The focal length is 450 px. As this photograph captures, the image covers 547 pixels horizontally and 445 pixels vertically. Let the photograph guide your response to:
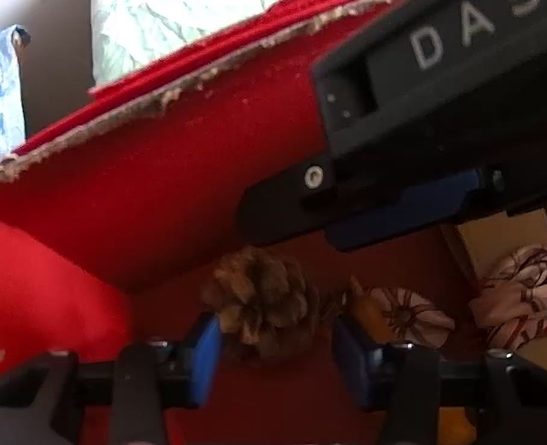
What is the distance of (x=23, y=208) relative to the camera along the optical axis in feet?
0.410

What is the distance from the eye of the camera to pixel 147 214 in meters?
0.162

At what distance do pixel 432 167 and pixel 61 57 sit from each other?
1.849 feet

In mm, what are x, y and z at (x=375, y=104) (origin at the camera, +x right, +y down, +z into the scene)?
(16, -18, 67)

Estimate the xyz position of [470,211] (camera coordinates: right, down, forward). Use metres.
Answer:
(0.062, -0.003, 0.132)

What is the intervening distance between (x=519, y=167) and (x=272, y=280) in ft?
0.337

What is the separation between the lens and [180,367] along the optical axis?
0.096m

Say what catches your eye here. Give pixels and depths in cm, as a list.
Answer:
- brown pine cone [260, 298]: 17.8 cm
- red cardboard box [151, 181]: 14.5 cm

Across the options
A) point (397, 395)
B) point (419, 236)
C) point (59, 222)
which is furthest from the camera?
point (419, 236)

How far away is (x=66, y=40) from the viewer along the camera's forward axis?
48.8cm

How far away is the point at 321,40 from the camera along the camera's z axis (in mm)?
120

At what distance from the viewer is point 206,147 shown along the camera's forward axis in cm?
14.3

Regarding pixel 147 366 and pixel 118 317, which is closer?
pixel 147 366

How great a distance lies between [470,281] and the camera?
7.17 inches

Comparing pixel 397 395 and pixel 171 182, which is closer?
pixel 397 395

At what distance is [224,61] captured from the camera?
112mm

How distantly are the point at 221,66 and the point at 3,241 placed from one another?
0.085 metres

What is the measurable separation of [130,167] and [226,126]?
3.2cm
